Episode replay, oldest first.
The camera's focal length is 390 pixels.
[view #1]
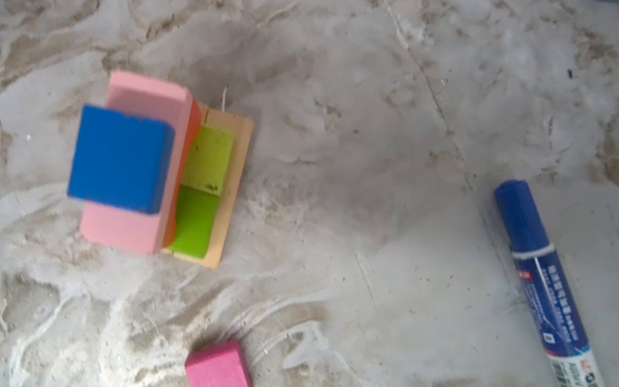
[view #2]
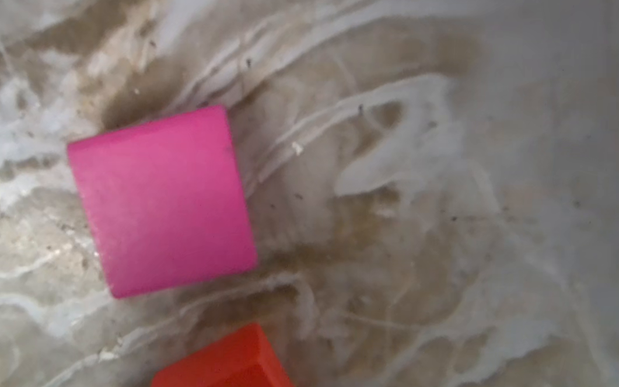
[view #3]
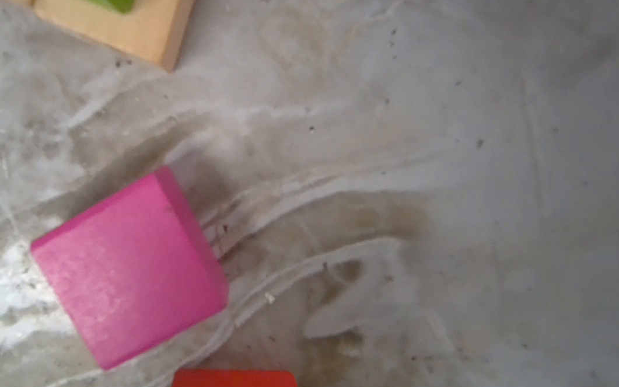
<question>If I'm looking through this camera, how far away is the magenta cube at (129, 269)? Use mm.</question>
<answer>73 mm</answer>
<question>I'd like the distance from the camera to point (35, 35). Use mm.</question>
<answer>77 mm</answer>
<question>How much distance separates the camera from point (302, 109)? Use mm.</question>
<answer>90 mm</answer>
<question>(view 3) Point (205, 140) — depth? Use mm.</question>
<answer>87 mm</answer>
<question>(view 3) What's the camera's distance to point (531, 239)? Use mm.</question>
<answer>104 mm</answer>
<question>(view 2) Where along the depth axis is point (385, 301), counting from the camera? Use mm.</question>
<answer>98 mm</answer>
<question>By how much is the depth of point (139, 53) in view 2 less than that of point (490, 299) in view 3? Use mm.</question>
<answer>27 mm</answer>
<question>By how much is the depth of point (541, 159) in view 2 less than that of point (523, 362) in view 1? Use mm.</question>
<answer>143 mm</answer>
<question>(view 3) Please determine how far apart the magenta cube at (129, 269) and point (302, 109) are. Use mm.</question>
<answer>49 mm</answer>
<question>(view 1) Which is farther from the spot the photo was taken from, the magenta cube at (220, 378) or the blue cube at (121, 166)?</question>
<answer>the magenta cube</answer>
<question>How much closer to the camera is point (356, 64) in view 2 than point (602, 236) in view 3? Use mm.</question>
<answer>21 mm</answer>
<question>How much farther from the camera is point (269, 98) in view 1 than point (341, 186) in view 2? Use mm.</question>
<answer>130 mm</answer>
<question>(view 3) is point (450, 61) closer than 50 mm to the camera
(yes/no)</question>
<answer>no</answer>
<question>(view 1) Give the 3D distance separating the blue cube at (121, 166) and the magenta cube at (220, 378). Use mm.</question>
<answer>126 mm</answer>
